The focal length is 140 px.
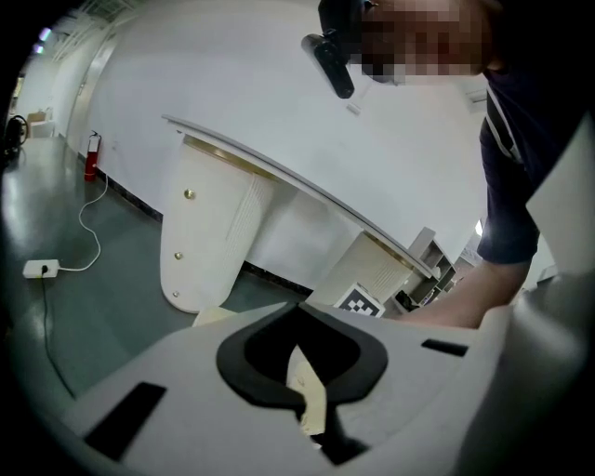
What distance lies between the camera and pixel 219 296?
596 millimetres

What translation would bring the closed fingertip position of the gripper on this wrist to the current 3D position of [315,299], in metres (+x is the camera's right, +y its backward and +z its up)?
(0.088, -0.547, -0.265)

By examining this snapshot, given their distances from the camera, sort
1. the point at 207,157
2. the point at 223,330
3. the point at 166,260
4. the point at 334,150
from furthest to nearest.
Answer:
the point at 334,150 > the point at 166,260 > the point at 207,157 > the point at 223,330

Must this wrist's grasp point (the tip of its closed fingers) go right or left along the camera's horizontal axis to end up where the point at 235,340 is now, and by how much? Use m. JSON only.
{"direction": "left", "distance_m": 0.037}

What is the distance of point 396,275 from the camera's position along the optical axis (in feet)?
1.503

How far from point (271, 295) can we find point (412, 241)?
1209 mm

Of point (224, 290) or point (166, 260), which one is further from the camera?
point (224, 290)

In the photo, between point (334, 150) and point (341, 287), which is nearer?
point (341, 287)

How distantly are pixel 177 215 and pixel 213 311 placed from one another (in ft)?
0.980

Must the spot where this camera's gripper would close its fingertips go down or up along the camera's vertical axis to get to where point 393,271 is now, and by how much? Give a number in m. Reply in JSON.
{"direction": "down", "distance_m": 0.082}

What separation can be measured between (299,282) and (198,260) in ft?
2.636

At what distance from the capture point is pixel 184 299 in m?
0.492

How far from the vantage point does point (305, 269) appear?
3.393ft

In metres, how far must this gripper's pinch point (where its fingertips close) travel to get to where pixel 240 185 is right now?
0.345

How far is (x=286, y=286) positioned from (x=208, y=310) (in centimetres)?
86.3

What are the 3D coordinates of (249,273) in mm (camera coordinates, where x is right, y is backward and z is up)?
(-354, -1016, -288)

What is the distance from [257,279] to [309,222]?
1.862 ft

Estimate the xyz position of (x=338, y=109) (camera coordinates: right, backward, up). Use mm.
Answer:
(247, -633, 737)

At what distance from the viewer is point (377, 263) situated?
48.4 cm

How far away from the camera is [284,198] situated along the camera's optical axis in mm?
834

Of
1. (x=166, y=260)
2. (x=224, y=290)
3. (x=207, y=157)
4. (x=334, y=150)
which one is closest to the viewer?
(x=207, y=157)

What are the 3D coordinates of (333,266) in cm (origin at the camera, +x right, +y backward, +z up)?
(28.2, -103.5, -23.3)

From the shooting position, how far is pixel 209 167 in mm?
301

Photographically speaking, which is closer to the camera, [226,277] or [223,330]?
[223,330]

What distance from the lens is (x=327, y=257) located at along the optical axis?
1005 millimetres

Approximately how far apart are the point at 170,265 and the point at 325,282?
67.0 cm

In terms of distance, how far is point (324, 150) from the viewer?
728 mm
